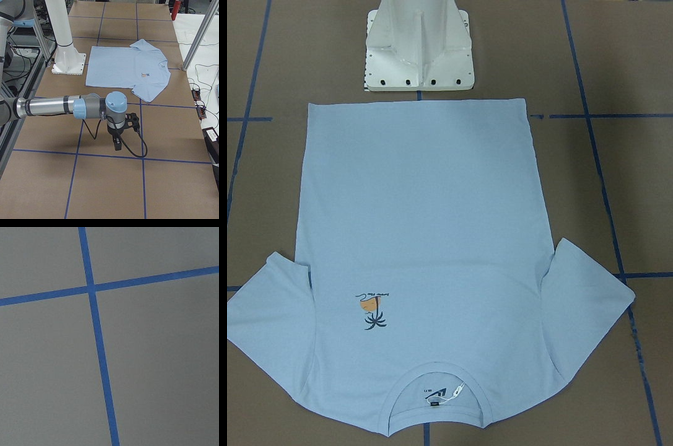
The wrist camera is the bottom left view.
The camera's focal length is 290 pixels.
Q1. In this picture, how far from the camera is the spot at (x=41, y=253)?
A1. Looks like 40.8 centimeters.

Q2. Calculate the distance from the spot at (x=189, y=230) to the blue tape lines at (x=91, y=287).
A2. I'd say 16.1 centimeters.

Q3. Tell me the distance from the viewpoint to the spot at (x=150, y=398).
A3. Its depth is about 39.6 centimeters.

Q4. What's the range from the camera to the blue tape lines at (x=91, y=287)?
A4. Around 40.5 centimeters.

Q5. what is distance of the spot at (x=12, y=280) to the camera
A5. Close to 40.3 centimeters.

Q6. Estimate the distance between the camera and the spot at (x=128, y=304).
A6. 40.5 centimeters, roughly.

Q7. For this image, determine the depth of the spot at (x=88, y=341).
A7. Estimated at 40.0 centimeters.

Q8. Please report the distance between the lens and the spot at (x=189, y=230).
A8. It's roughly 41.7 centimeters from the lens.

